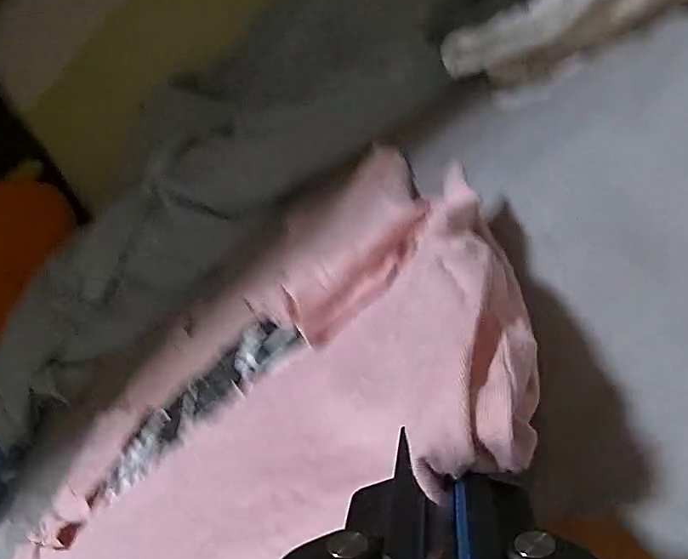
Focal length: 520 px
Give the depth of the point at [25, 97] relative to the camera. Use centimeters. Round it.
111 cm.
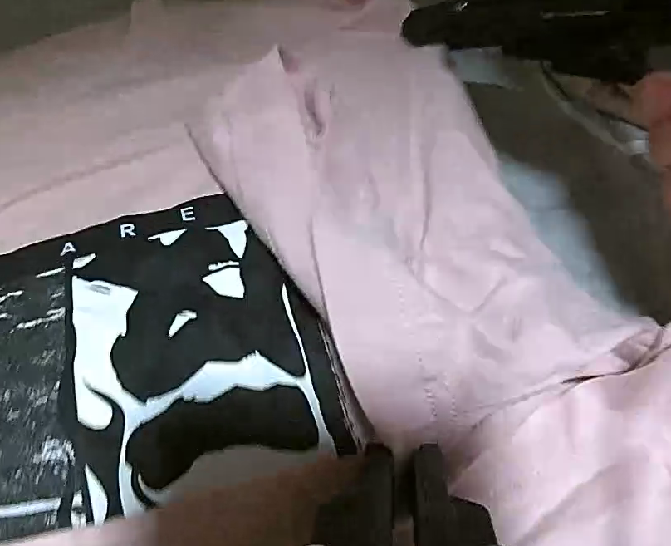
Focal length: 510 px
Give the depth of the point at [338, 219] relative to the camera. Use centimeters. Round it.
16 cm.
